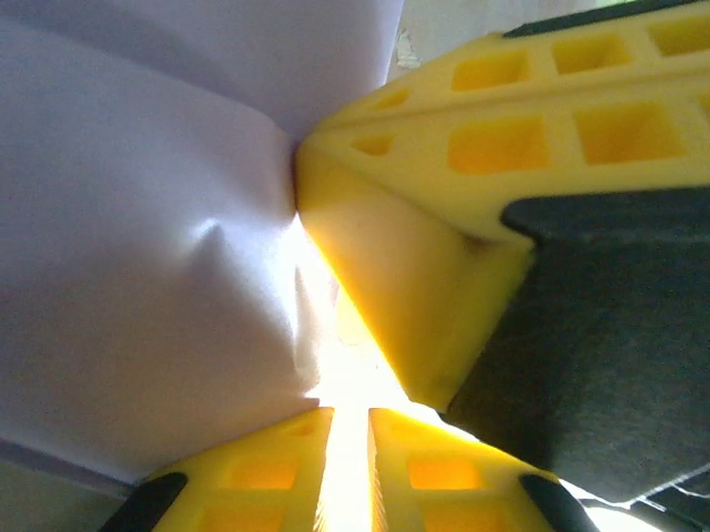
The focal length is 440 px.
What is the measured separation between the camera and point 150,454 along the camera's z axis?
0.06 metres

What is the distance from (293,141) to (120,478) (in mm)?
55

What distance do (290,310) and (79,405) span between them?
0.117ft

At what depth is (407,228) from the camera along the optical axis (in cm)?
4.5

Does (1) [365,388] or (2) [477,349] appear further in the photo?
(1) [365,388]

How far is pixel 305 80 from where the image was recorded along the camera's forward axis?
0.07 metres

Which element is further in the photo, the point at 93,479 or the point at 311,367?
the point at 311,367

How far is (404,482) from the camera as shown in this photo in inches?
2.45

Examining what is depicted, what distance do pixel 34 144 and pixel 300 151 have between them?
0.03 m

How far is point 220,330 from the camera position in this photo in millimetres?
68

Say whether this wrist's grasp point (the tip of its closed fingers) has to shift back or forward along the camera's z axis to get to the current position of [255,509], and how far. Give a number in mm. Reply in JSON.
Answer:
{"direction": "back", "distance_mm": 35}

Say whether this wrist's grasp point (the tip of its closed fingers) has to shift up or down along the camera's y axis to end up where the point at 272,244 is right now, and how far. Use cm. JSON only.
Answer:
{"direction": "up", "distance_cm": 3.8}

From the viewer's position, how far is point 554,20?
0.07 meters

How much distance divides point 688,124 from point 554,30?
32 millimetres

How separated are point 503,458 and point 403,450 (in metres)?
0.02

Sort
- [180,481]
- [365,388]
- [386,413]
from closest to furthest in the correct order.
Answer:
[180,481], [386,413], [365,388]

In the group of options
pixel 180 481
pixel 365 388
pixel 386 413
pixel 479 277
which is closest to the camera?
pixel 479 277

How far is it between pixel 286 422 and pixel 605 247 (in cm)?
6.6

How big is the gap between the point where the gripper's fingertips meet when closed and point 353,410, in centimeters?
1.8

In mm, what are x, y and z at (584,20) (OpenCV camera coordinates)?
(34, -36, 63)

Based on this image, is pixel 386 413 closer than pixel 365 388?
Yes

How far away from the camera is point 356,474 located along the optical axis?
12.5 centimetres

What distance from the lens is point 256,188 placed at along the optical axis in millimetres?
64

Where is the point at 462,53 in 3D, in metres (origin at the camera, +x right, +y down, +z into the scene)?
(0.018, -0.033, 0.067)

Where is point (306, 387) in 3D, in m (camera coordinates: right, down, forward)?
(-0.009, 0.025, 0.091)

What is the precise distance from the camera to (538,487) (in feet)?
0.20

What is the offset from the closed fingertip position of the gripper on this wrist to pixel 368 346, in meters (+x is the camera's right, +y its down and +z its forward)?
(0.004, -0.015, 0.014)
